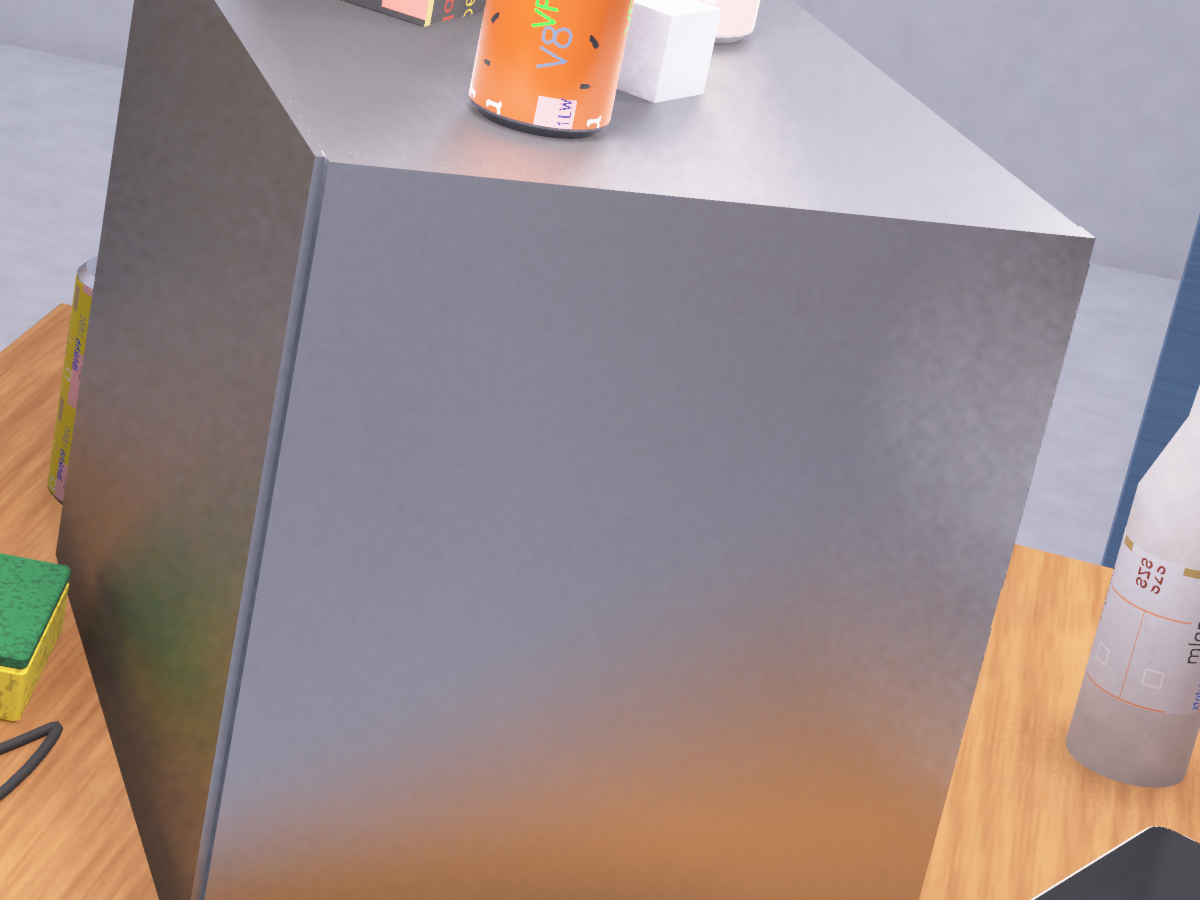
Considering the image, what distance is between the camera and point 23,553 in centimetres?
143.4

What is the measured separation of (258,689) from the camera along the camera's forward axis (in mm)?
1082

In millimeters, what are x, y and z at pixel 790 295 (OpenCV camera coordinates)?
(69, -56, 1080)

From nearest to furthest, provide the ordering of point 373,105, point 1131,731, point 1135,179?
point 373,105, point 1131,731, point 1135,179

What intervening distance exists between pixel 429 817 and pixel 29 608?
270 millimetres

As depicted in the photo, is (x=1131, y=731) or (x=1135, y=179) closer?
(x=1131, y=731)

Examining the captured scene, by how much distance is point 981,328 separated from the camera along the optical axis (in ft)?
3.638

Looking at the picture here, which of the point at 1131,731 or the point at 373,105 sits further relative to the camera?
the point at 1131,731

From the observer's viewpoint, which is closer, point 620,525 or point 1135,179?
point 620,525

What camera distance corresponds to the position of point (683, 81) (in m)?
1.178

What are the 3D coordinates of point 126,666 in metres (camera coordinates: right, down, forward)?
(-0.199, 0.091, 1.260)

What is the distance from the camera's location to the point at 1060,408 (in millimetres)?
4070

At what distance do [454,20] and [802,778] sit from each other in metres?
0.339

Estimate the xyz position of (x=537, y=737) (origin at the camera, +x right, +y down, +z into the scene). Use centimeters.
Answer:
(-2.3, 10.8, 112.5)

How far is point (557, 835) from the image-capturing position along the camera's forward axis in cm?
114.6

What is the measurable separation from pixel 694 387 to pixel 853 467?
2.95 inches

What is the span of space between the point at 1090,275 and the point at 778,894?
11.836 feet

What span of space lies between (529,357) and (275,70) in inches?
5.86

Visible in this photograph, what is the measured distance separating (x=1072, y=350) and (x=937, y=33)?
617 mm

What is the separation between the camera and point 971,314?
1.105 metres

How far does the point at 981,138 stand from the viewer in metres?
4.699

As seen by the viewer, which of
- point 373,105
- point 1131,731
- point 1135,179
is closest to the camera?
point 373,105

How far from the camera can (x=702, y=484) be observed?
1101mm
